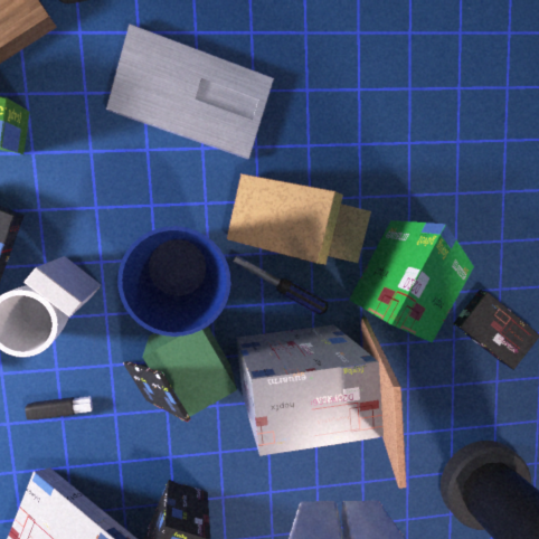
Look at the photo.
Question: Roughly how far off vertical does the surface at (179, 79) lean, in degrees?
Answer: 90

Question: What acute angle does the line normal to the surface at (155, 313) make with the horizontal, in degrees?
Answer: 7

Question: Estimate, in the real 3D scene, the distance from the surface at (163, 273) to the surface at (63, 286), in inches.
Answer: 4.2

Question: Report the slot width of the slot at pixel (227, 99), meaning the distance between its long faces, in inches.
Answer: 0.7

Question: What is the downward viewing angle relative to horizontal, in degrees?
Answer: 80

